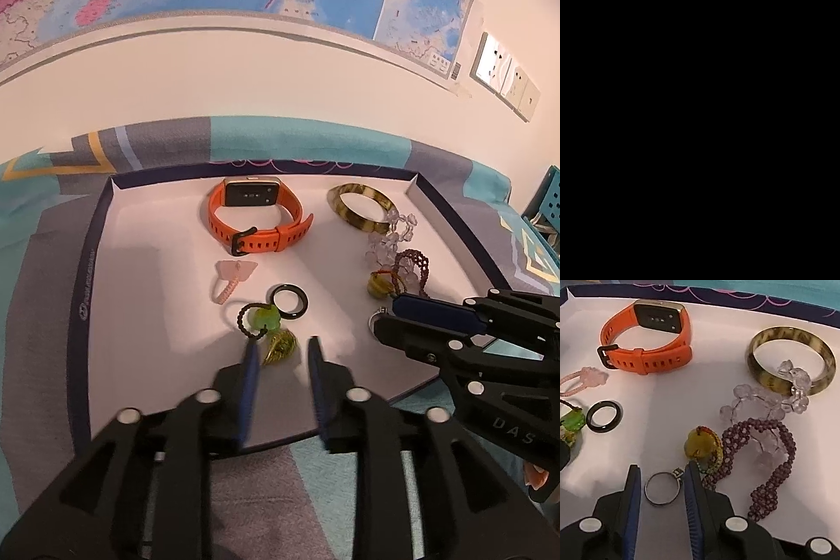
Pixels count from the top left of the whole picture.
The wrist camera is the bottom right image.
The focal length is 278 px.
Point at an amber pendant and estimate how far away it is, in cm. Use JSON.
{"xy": [701, 446], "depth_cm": 13.4}
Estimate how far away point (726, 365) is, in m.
0.179
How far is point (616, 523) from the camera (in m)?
0.082
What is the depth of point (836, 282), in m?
0.190
